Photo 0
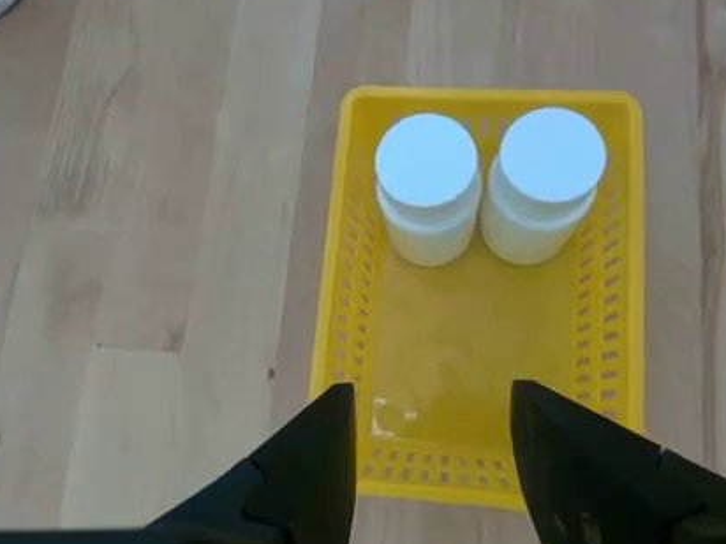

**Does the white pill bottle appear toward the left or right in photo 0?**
Right.

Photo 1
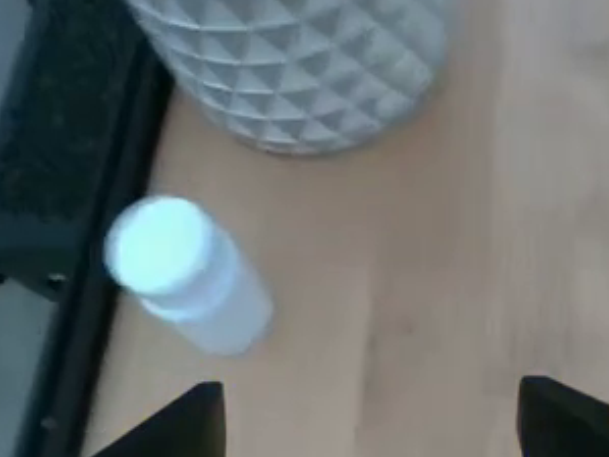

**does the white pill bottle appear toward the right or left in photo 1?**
Left.

